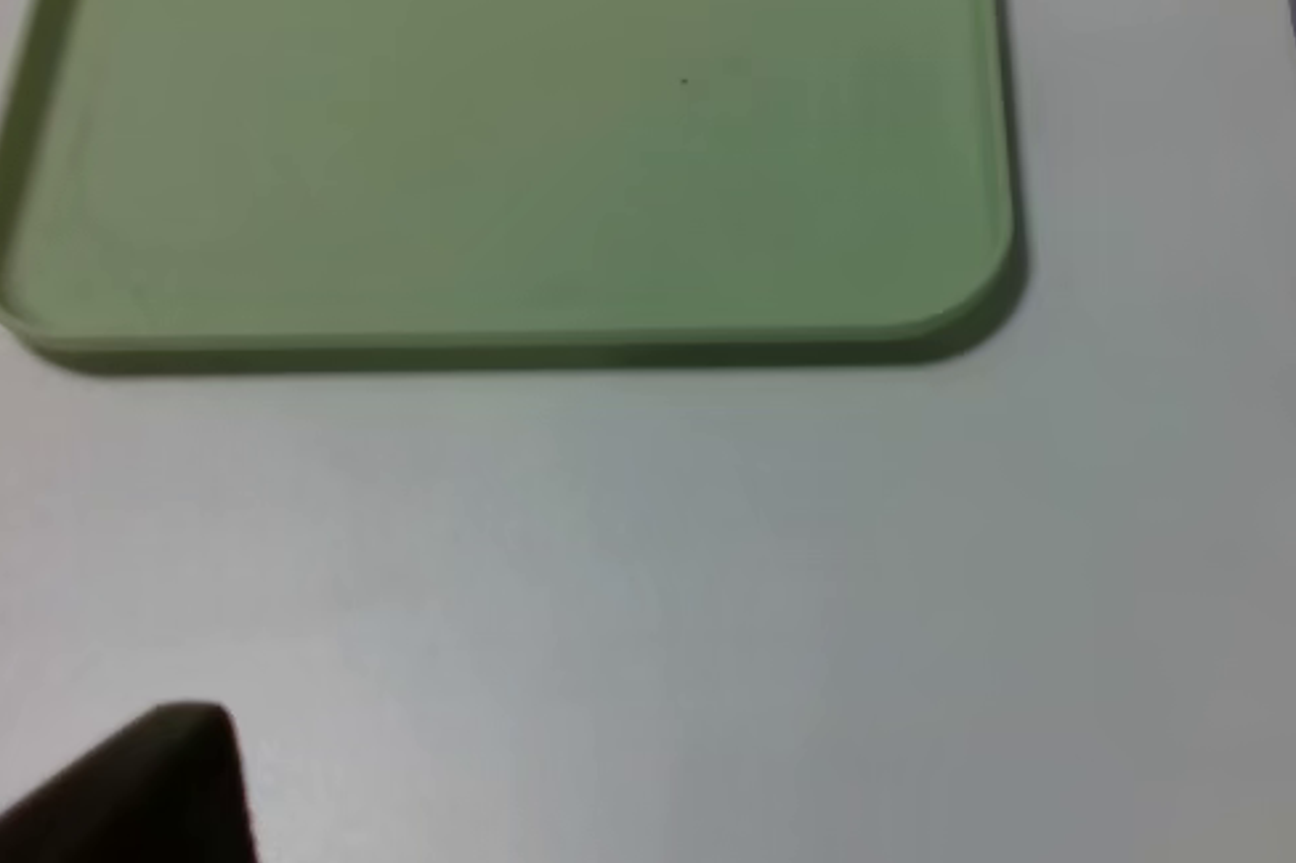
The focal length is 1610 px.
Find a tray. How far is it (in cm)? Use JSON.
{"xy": [426, 65], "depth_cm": 44.9}
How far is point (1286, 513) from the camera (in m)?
0.381
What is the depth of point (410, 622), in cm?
37.2
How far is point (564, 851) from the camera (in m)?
0.346
